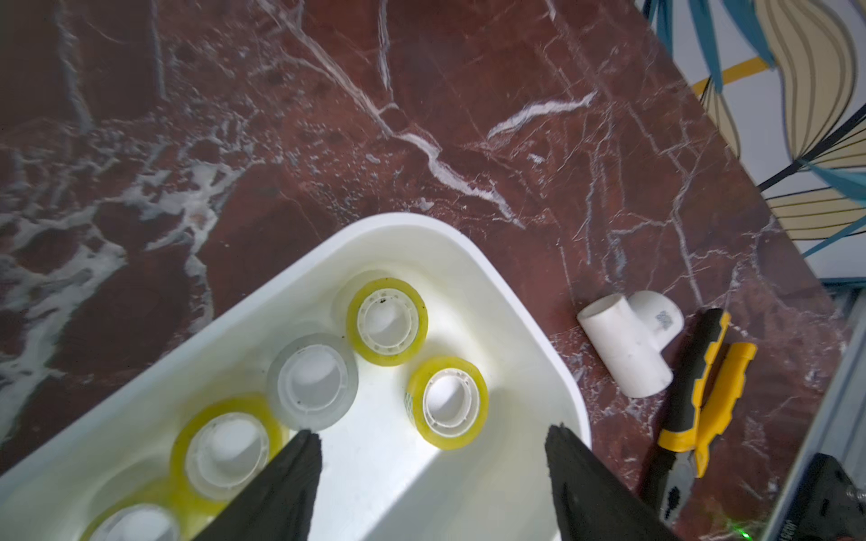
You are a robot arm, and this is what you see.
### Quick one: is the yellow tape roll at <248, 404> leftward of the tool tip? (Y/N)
Y

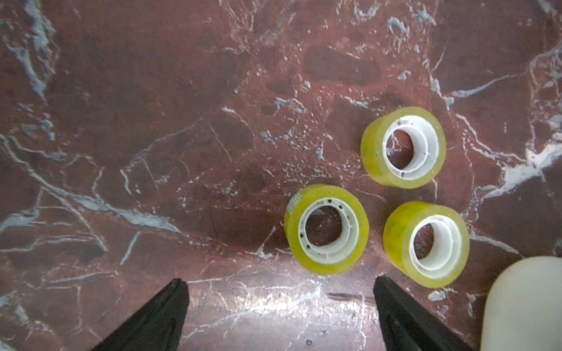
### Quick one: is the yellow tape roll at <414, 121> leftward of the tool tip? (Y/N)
N

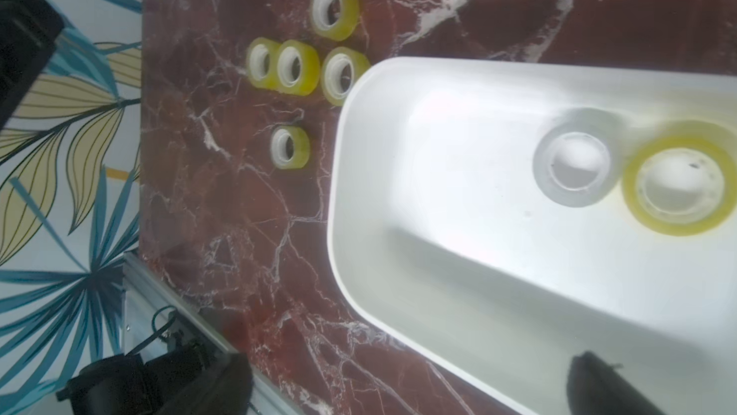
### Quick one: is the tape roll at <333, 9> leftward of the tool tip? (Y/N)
Y

